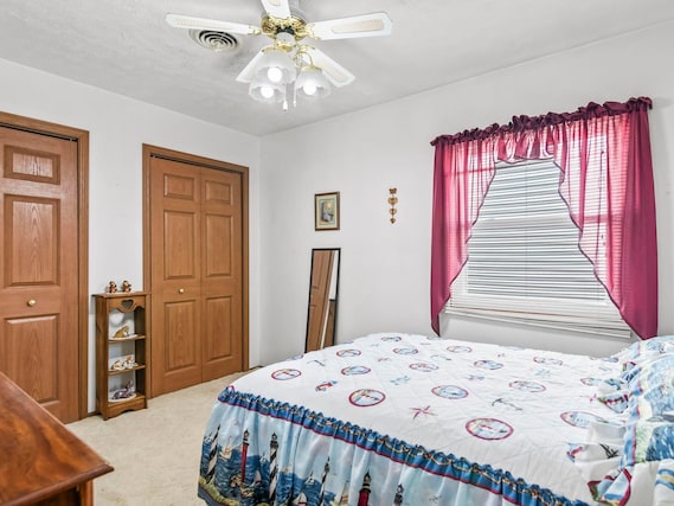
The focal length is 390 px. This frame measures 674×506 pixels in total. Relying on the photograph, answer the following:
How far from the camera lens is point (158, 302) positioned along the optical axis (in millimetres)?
3562

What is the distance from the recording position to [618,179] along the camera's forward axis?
2.25m

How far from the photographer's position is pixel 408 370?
6.48 ft

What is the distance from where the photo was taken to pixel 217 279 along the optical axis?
4.02 m

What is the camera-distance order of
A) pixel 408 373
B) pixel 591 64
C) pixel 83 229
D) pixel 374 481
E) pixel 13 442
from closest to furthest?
pixel 13 442 < pixel 374 481 < pixel 408 373 < pixel 591 64 < pixel 83 229

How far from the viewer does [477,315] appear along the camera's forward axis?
285cm

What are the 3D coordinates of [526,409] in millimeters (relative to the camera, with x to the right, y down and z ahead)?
(709, 584, 1430)

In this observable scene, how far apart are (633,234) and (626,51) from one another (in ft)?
3.60

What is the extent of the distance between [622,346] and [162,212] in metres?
3.65

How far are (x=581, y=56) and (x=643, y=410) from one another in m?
2.23

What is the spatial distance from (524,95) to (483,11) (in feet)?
2.54

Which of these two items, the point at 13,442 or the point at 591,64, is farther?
the point at 591,64

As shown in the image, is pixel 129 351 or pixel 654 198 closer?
pixel 654 198

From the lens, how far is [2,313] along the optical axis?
276 centimetres

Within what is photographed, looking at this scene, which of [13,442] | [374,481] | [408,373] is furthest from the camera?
[408,373]

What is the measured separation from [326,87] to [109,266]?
93.0 inches

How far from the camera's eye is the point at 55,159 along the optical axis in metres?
3.00

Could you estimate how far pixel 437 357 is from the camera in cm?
223

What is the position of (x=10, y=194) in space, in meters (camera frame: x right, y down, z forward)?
(-2.25, -0.40, 2.79)

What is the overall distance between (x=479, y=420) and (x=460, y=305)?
5.38 ft

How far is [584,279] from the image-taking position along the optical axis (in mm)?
2409

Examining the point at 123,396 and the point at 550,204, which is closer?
the point at 550,204

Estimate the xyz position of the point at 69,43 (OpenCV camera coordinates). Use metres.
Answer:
(-1.66, -1.30, 2.50)
